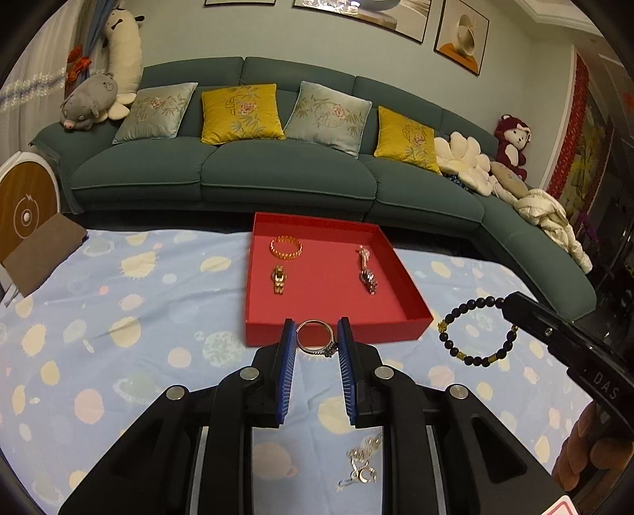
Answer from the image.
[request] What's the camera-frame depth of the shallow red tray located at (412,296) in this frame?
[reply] About 34.7 cm.
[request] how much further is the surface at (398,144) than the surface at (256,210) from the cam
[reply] About 25.2 cm.
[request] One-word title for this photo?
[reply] Jewellery
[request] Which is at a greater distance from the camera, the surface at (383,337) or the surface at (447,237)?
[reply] The surface at (447,237).
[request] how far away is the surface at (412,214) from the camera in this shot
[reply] About 101.7 cm.
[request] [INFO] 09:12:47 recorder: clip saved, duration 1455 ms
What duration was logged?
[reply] 1455 ms
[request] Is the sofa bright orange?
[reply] No, it's dark green.
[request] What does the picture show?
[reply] A black gripper holds a ring above a spotted cloth with jewellery and a tray, in a living room with a long sofa and cushions.
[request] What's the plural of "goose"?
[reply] Geese
